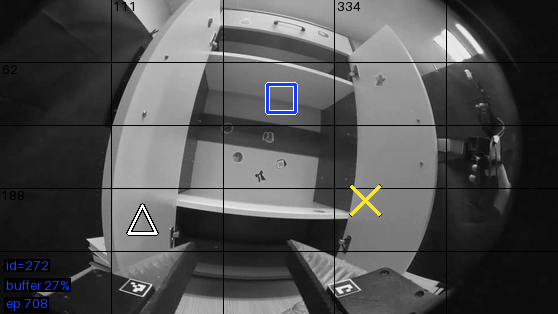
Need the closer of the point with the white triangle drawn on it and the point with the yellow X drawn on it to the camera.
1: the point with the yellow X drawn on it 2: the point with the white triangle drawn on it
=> 2
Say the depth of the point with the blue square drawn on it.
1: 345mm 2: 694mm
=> 2
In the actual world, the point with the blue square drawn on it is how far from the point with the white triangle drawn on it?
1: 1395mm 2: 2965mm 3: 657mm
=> 3
